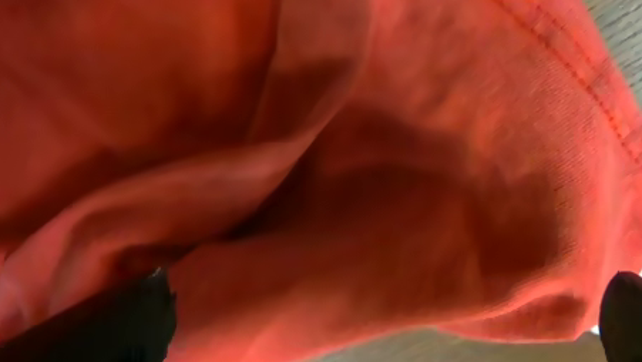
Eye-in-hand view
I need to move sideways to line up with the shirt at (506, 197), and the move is 4 cm to the right.
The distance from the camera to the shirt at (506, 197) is 14 cm.
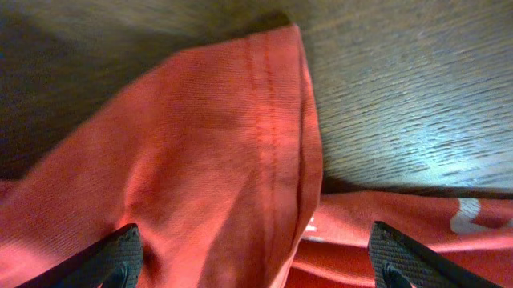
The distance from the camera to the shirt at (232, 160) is 10 cm.
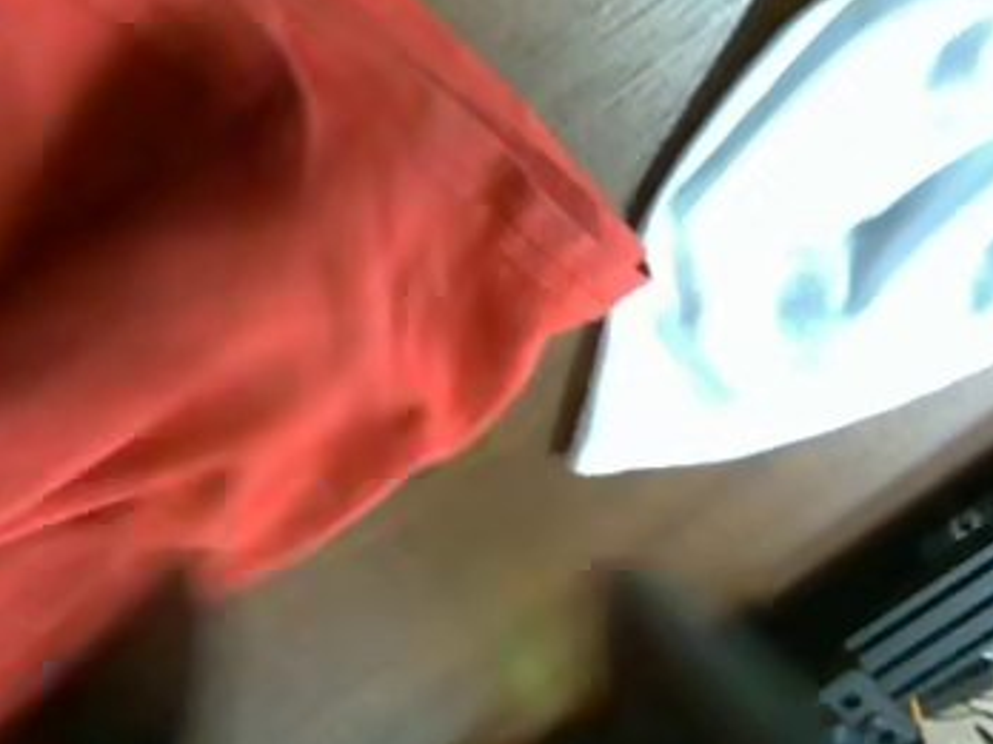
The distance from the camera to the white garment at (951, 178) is 21 cm.
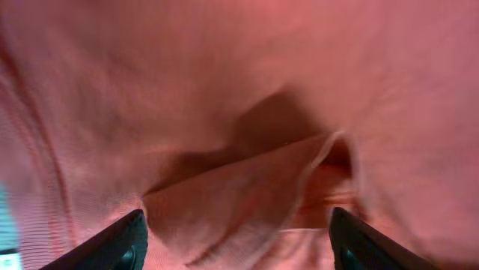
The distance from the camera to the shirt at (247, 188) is 12 cm.
